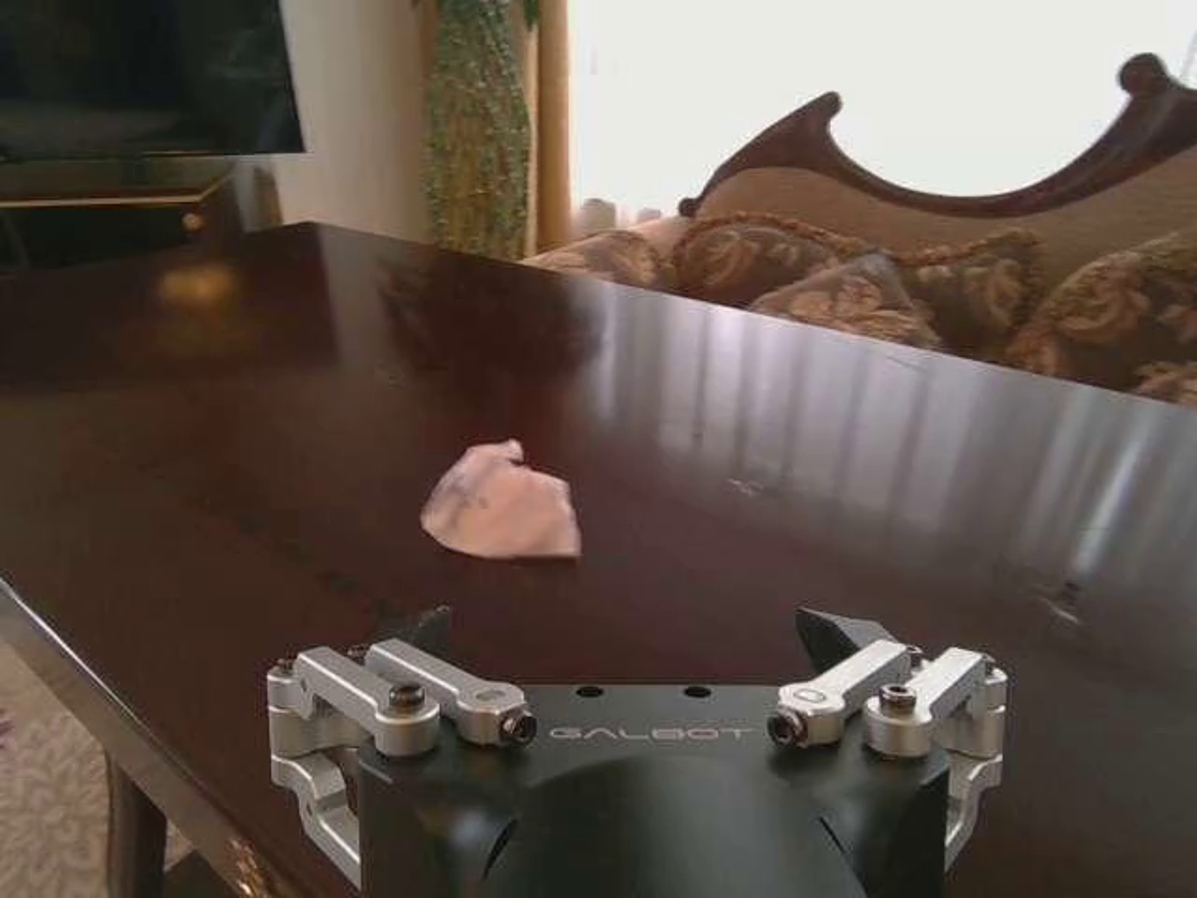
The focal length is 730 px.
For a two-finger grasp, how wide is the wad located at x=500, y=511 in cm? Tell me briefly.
My estimate is 5.6 cm.
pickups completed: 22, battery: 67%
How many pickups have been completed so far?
So far, 22 pickups have been completed.
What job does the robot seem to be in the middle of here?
Clearing crumpled litter off a table
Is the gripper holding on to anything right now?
No, it's open and empty
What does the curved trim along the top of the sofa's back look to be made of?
Dark carved wood
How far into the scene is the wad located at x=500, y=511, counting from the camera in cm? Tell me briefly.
Estimated at 27.5 cm.
